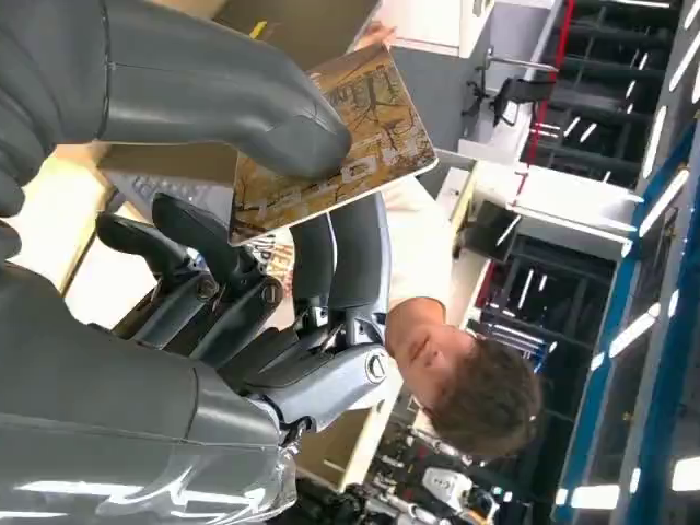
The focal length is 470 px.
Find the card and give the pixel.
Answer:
(376, 118)

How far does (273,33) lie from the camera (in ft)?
1.579

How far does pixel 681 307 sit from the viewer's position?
11.649 feet

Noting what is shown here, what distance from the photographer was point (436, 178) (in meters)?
2.961

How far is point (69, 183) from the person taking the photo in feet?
1.536

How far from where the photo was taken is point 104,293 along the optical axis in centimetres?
55.3

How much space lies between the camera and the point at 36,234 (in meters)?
0.454

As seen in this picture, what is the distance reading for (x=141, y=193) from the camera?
0.544 meters

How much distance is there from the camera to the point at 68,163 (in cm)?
45.8
